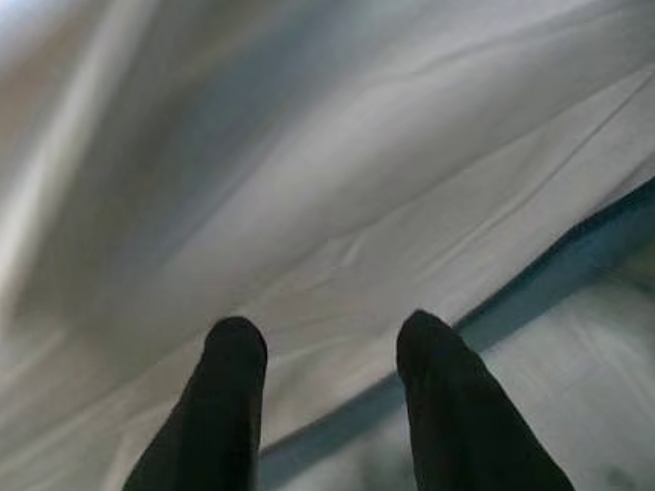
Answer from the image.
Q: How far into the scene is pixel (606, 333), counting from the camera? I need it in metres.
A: about 0.542 m
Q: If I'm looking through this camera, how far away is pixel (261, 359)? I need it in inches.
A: about 3.8 in
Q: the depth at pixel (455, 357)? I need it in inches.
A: about 3.5 in
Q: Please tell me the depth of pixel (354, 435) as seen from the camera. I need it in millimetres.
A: about 529 mm
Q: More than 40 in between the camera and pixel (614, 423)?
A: no
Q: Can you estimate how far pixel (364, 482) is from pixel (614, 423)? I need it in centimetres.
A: about 20.5 cm
